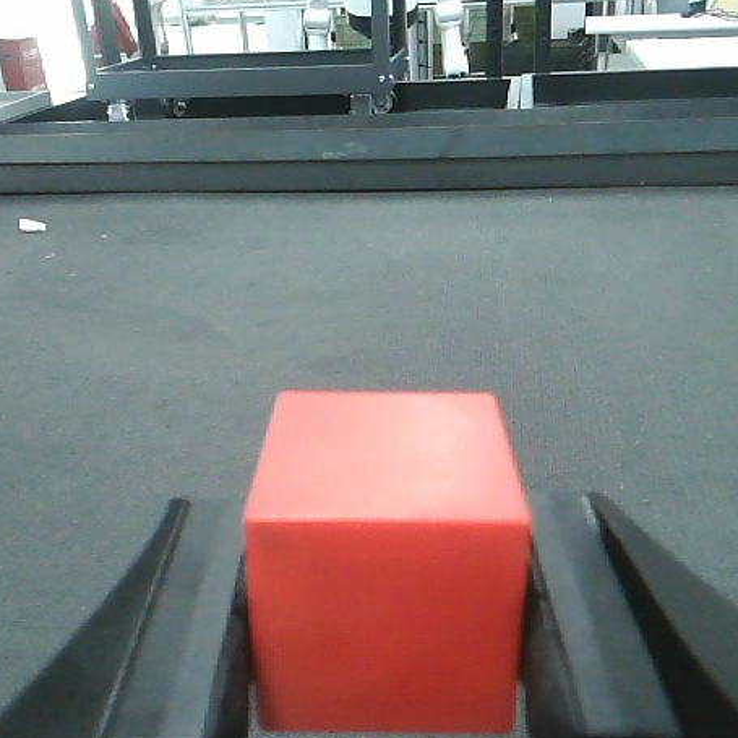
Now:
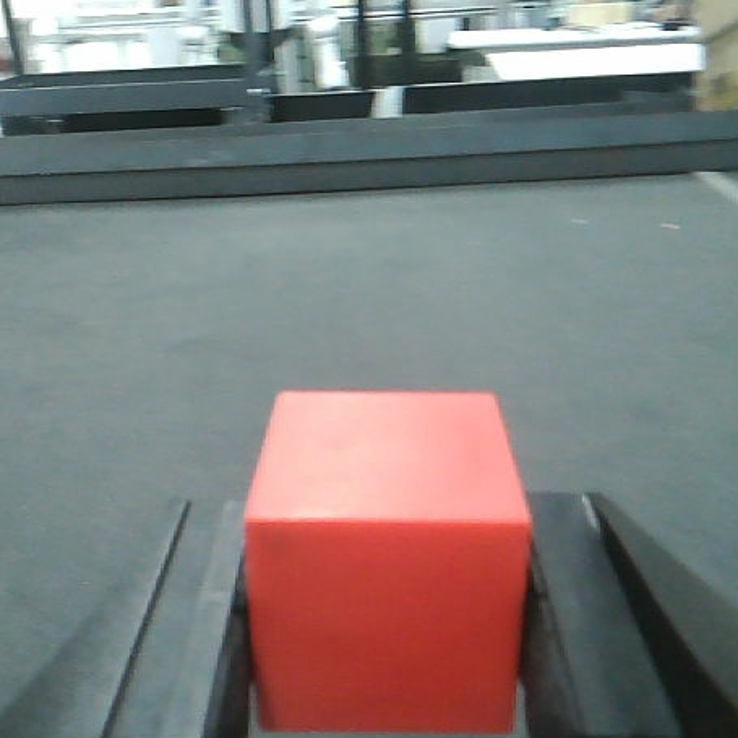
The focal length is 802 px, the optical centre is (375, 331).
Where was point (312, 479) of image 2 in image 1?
moved
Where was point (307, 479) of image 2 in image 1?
moved
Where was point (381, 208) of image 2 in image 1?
[530, 211]
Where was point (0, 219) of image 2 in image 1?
[130, 207]
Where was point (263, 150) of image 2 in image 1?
[401, 142]
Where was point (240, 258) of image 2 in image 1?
[378, 262]
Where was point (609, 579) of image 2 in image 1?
on the gripper
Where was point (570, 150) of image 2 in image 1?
out of view
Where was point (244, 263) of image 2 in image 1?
[382, 268]
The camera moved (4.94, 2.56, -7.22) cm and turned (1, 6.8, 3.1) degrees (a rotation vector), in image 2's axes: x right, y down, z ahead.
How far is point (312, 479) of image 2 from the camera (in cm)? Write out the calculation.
Match in image 1: it moved, so can't triangulate
Depth by eye ≈ 9.8 cm
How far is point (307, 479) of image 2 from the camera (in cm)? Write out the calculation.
Match in image 1: it moved, so can't triangulate
Depth by eye ≈ 9.8 cm
